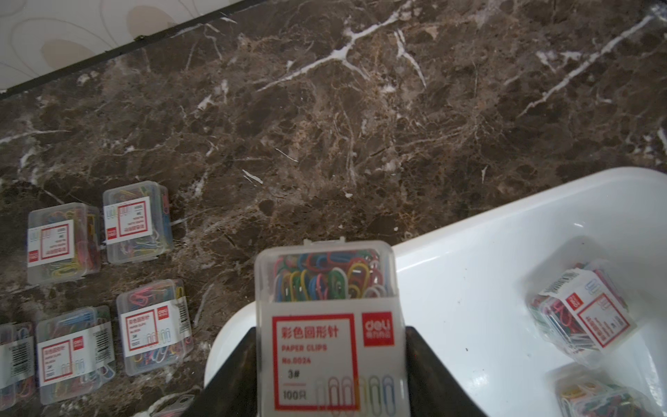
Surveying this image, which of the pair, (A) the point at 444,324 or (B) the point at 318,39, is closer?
(A) the point at 444,324

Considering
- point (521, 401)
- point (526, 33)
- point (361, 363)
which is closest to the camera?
point (361, 363)

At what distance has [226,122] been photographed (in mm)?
258

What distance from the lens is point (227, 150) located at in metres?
0.25

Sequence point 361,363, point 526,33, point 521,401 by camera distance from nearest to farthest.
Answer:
point 361,363, point 521,401, point 526,33

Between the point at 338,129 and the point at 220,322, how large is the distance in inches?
8.61

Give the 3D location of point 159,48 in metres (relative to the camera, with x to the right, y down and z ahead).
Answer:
(-0.204, -0.177, 0.277)

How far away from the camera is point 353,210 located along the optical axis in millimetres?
236

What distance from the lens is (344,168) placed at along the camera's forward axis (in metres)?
0.24

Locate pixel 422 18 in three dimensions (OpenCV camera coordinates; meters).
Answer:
(0.102, -0.198, 0.260)

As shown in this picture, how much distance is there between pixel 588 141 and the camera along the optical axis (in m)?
0.23

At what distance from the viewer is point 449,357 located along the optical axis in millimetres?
208

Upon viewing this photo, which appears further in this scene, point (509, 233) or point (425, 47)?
point (425, 47)

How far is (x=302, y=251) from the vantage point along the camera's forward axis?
0.09 m

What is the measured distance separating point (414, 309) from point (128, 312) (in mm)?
261

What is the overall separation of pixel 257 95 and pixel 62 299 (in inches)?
11.30

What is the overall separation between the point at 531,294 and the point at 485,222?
0.11 metres

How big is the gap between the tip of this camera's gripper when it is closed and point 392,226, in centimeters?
15.3

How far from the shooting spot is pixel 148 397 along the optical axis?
0.23 metres

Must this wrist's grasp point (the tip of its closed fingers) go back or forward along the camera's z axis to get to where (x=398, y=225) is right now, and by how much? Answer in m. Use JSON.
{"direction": "forward", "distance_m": 0.136}

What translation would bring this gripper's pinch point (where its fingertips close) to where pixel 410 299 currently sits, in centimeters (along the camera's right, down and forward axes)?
(7.4, 2.9, 12.1)

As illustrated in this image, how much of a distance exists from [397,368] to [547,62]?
326 mm

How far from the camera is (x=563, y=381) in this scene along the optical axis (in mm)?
201

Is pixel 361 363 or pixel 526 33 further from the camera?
pixel 526 33

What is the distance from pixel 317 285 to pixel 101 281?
288 millimetres

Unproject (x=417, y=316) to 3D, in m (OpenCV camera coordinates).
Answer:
(0.080, 0.093, 0.214)

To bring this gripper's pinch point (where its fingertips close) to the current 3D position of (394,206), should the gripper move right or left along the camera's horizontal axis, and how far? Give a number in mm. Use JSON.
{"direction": "right", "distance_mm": 64}
